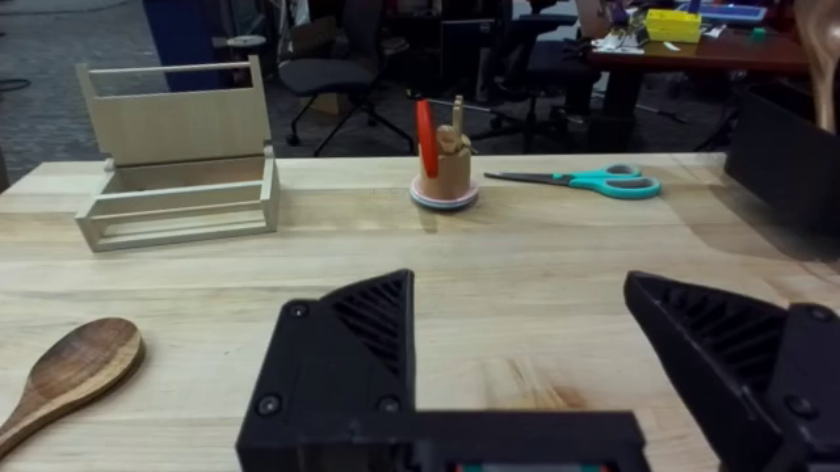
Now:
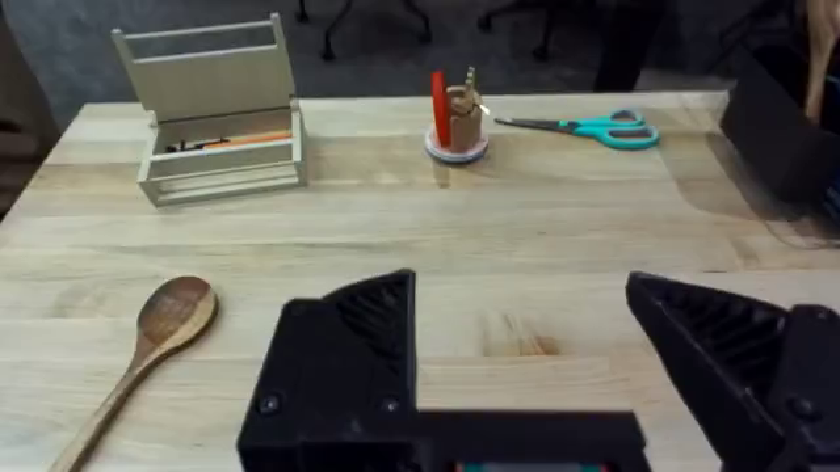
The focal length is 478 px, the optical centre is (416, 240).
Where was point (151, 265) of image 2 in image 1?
[70, 311]
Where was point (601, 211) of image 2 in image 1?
[612, 254]
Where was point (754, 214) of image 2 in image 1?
[784, 255]
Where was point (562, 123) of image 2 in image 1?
[556, 176]
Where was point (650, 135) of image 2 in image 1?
[651, 185]
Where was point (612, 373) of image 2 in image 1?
[659, 429]
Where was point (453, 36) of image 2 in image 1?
hidden
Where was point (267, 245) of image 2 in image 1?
[218, 289]
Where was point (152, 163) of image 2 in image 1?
[98, 201]
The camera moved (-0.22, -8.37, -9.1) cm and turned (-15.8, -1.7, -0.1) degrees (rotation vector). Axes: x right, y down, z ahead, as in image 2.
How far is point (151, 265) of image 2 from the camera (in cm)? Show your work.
Match in image 1: (70, 311)
Lens distortion: small
Corrected for the turn = (70, 311) rotated by (15.8, 1.7, 0.1) degrees = (92, 178)
Disparity in y = 178 - 265 = -87 px
Pixels from centre = 178 - 240 = -62 px
Depth = (focal length × move down - pixels from centre × move ahead) / disparity = (478 × (-8.37) - (-62) × (-9.1)) / (-87) = (-4000.86 - 564.2) / (-87) = -4565.06 / (-87) = 52.5 cm
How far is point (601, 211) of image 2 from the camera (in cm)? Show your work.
Match in image 1: (612, 254)
Lens distortion: small
Corrected for the turn = (612, 254) rotated by (15.8, 1.7, 0.1) degrees = (635, 119)
Disparity in y = 119 - 211 = -92 px
Pixels from centre = 119 - 240 = -121 px
Depth = (focal length × move down - pixels from centre × move ahead) / disparity = (478 × (-8.37) - (-121) × (-9.1)) / (-92) = (-4000.86 - 1101.1) / (-92) = -5101.96 / (-92) = 55.5 cm
